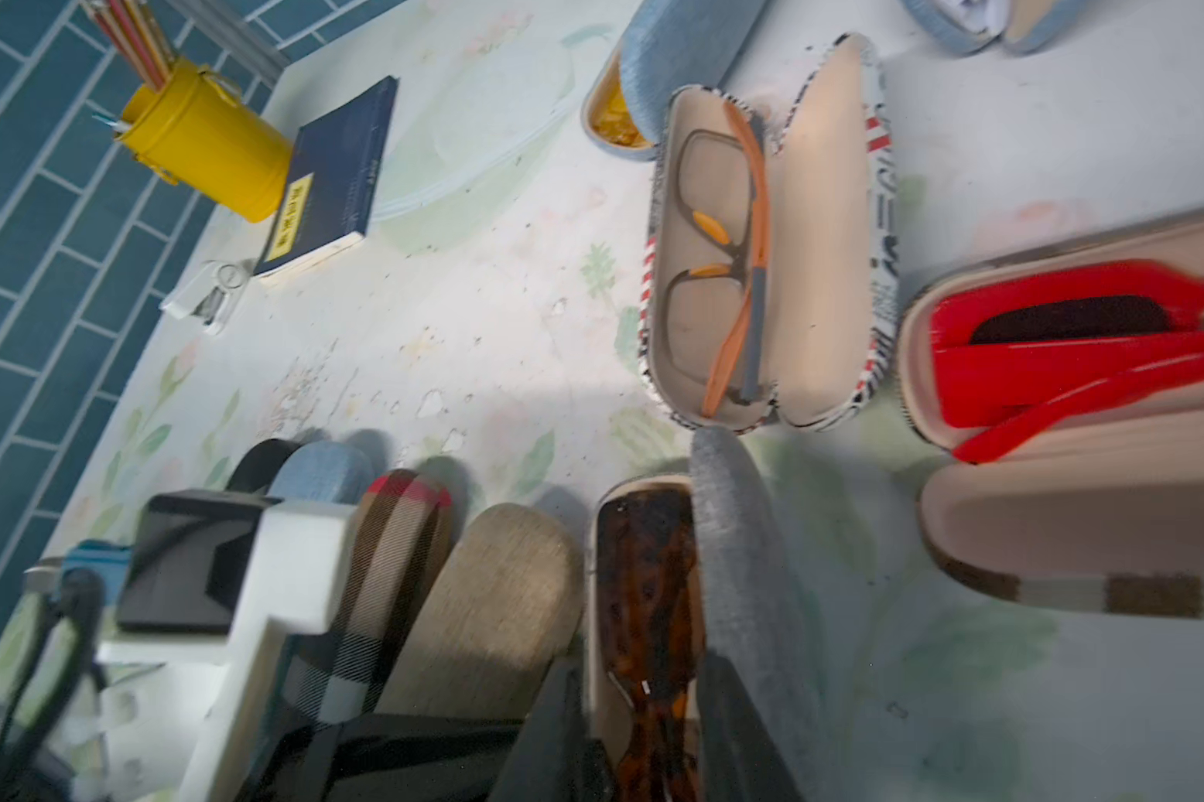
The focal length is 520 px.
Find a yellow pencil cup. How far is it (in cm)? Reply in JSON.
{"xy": [200, 138], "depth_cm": 48.3}
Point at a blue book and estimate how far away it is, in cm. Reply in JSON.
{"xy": [339, 144], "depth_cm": 50.0}
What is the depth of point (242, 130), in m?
0.506
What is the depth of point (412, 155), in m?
0.446
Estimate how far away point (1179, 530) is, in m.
0.133
